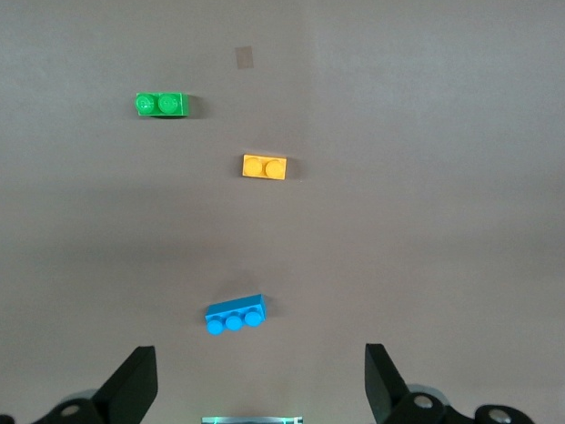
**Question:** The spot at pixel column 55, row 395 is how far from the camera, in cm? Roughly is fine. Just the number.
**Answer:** 65

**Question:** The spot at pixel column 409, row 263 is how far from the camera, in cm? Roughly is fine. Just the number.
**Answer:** 60

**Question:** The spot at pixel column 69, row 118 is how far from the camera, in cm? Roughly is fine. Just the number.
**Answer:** 53

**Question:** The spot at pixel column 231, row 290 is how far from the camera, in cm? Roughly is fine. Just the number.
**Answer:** 61

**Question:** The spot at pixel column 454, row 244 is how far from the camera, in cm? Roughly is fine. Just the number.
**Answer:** 59

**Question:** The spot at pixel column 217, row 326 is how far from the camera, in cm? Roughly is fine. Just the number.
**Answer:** 57

